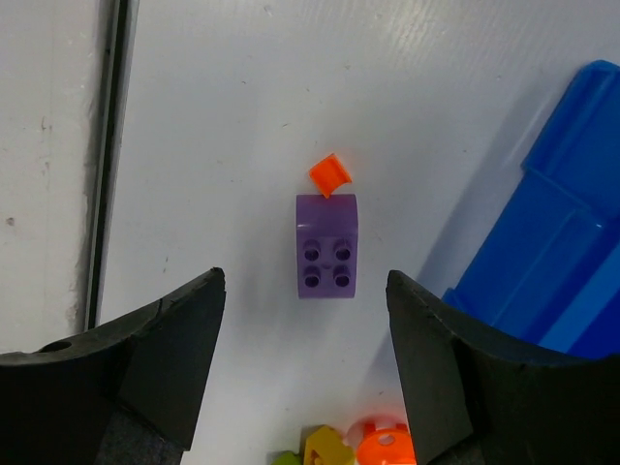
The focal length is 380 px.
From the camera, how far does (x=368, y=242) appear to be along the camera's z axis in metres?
0.216

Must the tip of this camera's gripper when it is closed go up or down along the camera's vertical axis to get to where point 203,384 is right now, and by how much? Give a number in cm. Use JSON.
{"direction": "down", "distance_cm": 3.2}

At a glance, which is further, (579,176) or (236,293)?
(236,293)

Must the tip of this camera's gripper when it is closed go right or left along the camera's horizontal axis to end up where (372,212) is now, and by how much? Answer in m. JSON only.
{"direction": "right", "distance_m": 0.035}

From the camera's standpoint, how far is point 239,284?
8.94 inches

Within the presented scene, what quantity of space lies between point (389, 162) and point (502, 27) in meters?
0.077

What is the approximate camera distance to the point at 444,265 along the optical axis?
8.78 inches

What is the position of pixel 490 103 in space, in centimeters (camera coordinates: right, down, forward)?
(8.4, -6.2, 18.3)

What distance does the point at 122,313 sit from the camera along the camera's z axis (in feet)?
0.772

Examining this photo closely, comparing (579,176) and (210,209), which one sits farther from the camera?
(210,209)

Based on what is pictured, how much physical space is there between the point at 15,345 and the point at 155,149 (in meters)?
0.167

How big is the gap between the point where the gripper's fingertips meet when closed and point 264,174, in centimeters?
7.1

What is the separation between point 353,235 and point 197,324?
0.332ft

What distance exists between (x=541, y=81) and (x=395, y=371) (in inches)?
7.62

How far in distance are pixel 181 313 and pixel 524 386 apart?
0.084 m

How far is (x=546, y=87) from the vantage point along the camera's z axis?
180 millimetres

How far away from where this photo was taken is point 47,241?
0.683 feet

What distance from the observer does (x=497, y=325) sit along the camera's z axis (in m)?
0.173

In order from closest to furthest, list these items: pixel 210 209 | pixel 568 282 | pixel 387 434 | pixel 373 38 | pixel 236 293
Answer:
pixel 568 282
pixel 373 38
pixel 210 209
pixel 236 293
pixel 387 434

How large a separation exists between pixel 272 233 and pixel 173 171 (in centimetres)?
6.1

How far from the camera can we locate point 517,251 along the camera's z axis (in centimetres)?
18.1

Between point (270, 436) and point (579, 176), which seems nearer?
point (579, 176)

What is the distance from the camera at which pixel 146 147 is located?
191mm

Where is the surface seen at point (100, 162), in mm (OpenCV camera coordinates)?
(-111, -35, 193)

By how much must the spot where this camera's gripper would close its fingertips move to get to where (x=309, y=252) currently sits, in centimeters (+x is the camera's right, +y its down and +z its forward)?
(0.1, -0.7, 4.9)

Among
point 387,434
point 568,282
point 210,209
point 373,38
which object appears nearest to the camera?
point 568,282

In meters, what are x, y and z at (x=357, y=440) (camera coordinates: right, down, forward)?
(0.030, 0.156, 0.280)
